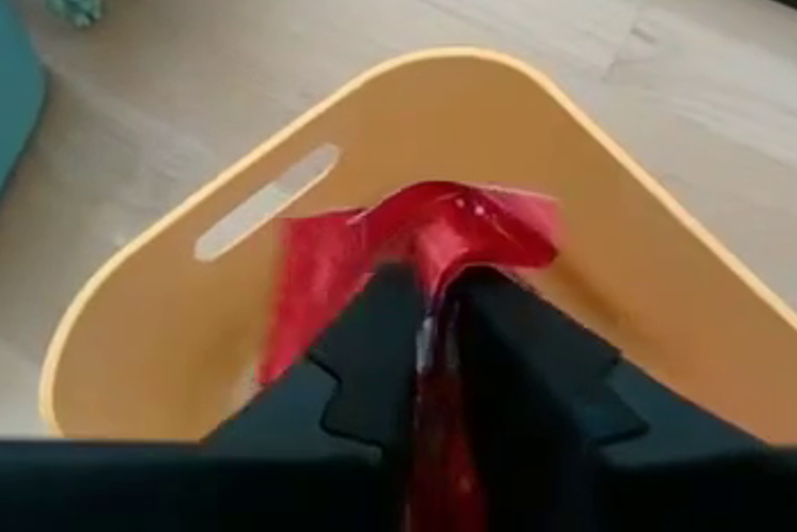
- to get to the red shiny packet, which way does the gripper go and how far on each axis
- Right 0.0 inches, then up 0.4 inches, then back 0.0 inches
